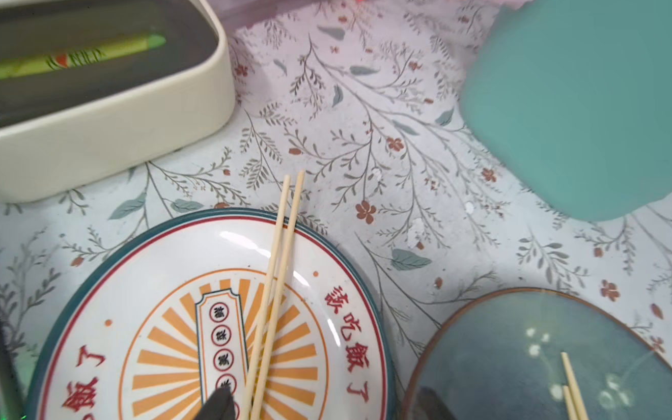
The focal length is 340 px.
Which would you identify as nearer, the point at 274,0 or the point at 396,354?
the point at 396,354

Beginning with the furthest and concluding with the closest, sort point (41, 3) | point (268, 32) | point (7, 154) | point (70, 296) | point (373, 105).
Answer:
point (268, 32) → point (373, 105) → point (41, 3) → point (70, 296) → point (7, 154)

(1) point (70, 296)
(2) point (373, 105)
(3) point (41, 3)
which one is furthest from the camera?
(2) point (373, 105)

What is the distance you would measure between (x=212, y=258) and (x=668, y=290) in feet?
1.23

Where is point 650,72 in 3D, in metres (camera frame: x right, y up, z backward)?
(0.184, 0.075, -0.208)

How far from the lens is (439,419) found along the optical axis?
80mm

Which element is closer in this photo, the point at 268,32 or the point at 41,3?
the point at 41,3

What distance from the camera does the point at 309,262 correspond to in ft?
0.79

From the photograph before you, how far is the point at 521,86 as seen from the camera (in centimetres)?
27.3

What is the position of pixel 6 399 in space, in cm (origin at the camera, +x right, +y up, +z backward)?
(-19.0, -10.2, -18.8)

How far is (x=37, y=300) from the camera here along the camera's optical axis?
215mm

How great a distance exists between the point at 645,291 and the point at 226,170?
1.189 feet

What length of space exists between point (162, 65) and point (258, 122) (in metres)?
0.09

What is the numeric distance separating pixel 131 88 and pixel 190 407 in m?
0.19

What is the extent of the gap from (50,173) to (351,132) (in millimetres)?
233

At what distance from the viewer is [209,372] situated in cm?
20.8

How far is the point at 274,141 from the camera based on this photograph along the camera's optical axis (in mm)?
304

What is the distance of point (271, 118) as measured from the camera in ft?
1.03

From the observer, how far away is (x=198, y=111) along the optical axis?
258 millimetres

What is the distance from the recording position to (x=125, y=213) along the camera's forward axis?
25.1 centimetres

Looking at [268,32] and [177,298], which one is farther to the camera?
[268,32]

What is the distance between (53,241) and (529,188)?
38.9 cm

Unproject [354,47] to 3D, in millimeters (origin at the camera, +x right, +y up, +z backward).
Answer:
(19, 166, -377)
